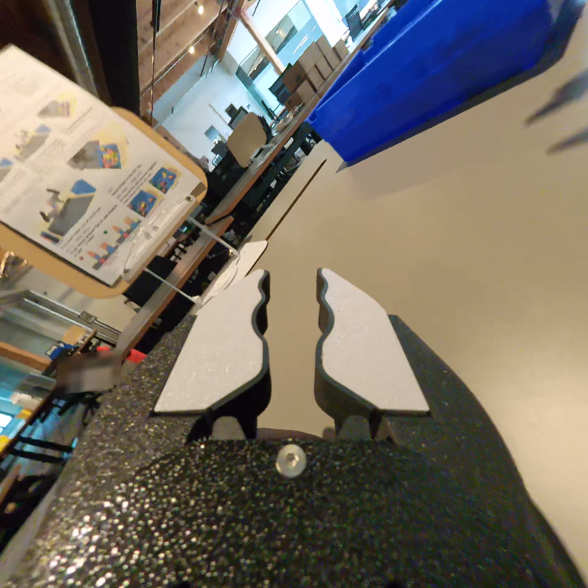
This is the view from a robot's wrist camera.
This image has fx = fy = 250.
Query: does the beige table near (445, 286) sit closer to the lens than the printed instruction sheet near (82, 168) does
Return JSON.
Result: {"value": true}
